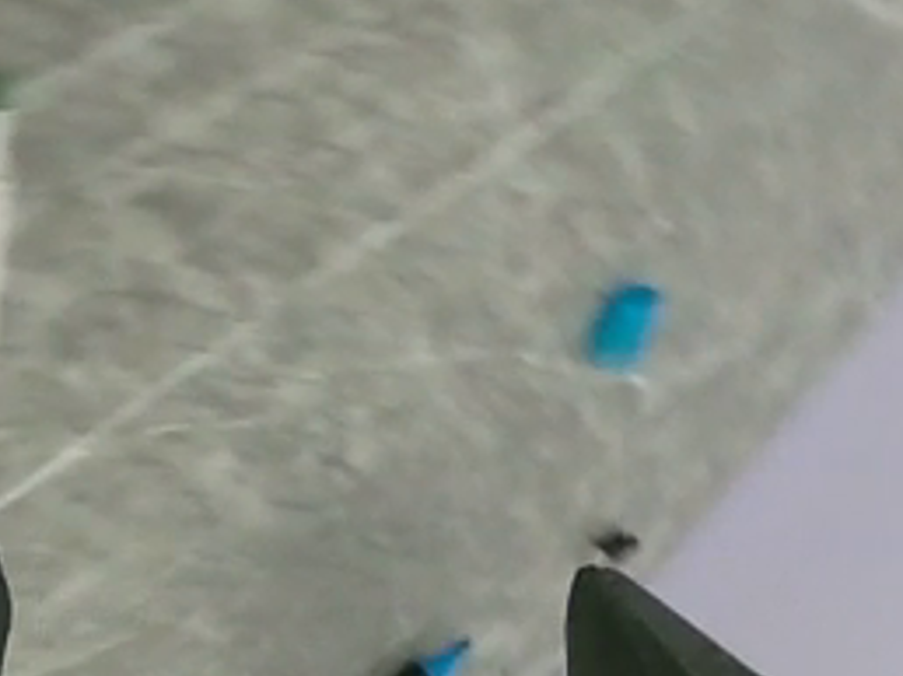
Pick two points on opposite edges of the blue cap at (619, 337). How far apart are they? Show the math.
True span ≈ 3.6 cm
Edge pixels: (606, 370), (640, 286)
Span in pixels = sqrt((640 - 606)^2 + (370 - 286)^2) = 91 px
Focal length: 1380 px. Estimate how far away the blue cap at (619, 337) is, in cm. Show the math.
Depth = focal length * true span / span in pixels = 1380 * 3.6 / 91 = 54.6 cm
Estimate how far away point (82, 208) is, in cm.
31.2
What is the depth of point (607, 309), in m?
0.533
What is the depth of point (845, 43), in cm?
55.2
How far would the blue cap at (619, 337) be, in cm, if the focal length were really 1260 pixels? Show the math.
Depth = focal length * true span / span in pixels = 1260 * 3.6 / 91 = 49.8 cm
